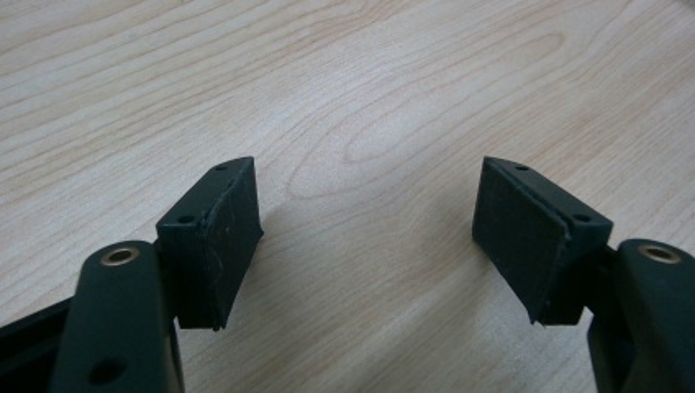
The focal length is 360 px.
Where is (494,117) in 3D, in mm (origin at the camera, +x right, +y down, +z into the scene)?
(51, -28, 125)

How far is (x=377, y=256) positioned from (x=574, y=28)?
12.7 cm

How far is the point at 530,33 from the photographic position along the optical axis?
0.142m

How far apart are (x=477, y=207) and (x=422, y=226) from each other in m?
0.018

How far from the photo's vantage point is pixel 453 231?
106 mm

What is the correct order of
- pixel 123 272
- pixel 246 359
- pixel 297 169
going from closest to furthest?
pixel 123 272 < pixel 246 359 < pixel 297 169

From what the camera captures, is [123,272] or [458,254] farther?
[458,254]

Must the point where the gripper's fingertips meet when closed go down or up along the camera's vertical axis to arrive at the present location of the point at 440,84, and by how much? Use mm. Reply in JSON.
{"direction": "up", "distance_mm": 37}

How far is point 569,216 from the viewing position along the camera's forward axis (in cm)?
6.4

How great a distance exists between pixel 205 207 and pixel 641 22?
0.184 m

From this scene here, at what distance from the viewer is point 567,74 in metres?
0.134

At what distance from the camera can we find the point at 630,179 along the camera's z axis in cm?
11.5

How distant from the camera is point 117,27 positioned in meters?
0.139

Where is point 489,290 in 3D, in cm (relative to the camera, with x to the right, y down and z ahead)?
(3.9, 2.6, 9.9)

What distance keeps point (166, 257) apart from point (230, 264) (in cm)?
1.4

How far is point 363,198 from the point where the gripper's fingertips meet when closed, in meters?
0.006

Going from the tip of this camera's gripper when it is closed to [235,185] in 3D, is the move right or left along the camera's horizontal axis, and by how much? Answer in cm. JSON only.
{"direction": "left", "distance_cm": 3.0}

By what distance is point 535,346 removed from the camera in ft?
0.305

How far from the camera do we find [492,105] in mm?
127

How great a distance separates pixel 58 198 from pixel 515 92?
0.156m

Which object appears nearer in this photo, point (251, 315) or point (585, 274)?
point (585, 274)

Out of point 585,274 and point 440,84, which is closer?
point 585,274

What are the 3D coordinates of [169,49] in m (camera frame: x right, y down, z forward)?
(-0.068, -0.056, 0.135)

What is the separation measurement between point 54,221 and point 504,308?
132 millimetres

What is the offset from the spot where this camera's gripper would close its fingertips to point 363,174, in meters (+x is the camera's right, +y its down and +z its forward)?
(0.000, -0.002, 0.006)

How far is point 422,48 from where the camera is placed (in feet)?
0.451

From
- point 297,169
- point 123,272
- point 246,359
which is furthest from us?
point 297,169
